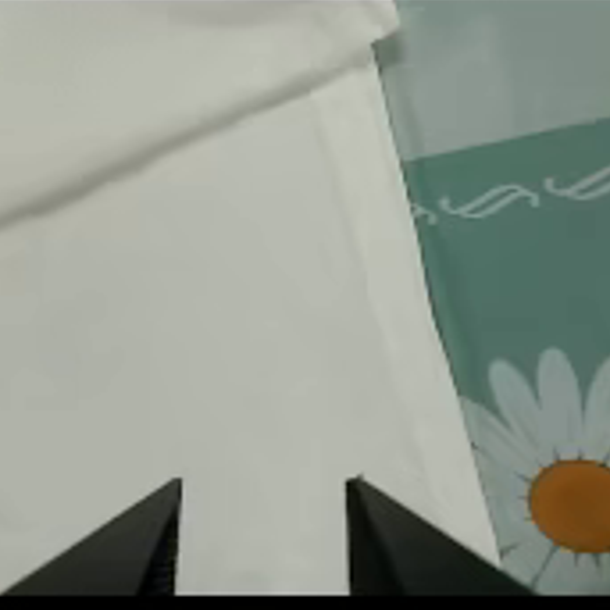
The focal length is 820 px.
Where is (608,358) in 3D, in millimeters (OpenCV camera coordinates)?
(109, 19, 300)

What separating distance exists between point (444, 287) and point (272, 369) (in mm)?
86

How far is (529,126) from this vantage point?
286mm

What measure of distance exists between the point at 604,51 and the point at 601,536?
17.9 cm

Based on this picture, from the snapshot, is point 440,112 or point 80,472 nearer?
point 440,112

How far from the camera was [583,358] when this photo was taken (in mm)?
304

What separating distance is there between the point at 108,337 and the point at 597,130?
0.229m

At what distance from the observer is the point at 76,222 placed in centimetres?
37.5

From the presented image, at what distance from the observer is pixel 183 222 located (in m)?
0.352

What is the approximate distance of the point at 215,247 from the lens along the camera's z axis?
1.146ft

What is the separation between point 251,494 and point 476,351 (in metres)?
0.130

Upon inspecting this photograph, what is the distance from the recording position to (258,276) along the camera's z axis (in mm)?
345

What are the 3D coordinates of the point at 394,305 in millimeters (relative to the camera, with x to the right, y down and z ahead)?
(35, 0, 325)

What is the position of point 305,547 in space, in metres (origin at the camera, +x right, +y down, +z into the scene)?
(0.000, 0.113, 0.377)

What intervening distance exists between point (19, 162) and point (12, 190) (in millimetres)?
16

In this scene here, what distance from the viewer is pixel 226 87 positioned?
0.324m

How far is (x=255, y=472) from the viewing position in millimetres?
376

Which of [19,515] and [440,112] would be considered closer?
[440,112]

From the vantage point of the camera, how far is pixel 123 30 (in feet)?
1.094

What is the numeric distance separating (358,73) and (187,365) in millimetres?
151
